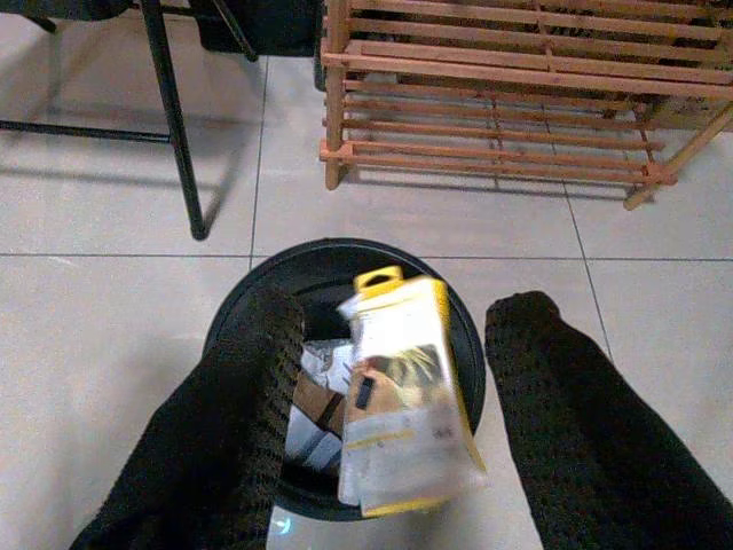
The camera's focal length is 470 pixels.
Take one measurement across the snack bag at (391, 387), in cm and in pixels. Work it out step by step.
Physical size ≈ 21.7 cm
Edge pixels: (367, 274), (417, 509)
Size in the image = √((417 − 367)² + (509 − 274)²) = 240 px
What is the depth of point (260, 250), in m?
0.727
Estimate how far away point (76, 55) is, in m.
0.875
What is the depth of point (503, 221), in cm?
77.3
